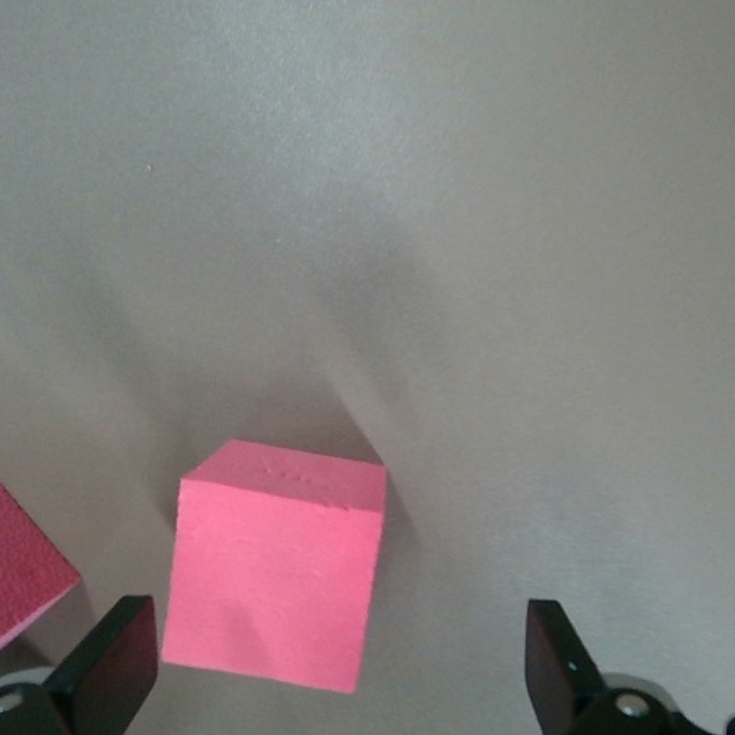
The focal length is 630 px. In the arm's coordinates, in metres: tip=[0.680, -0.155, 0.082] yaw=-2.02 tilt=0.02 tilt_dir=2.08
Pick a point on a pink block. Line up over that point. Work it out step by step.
Pink block: pixel (279, 526)
Where the gripper would land: (346, 594)
Offset right in the image ≈ -0.019 m
Offset up in the image ≈ 0.022 m
Image right, in the arm's axes = (cos(yaw), sin(yaw)) = (cos(-2.02), sin(-2.02)) = (-0.434, -0.901)
Image up, in the arm's axes = (-sin(yaw), cos(yaw)) = (0.901, -0.434)
Move = offset right · image right + offset up · image up = -0.019 · (-0.434, -0.901) + 0.022 · (0.901, -0.434) = (0.028, 0.008) m
Target = tip + move = (0.680, -0.155) + (0.028, 0.008) = (0.708, -0.147) m
Distance to move = √(0.028² + 0.008²) = 0.029 m
Lined up to begin with (within 0.02 m)? 0.029 ≥ 0.02, so no
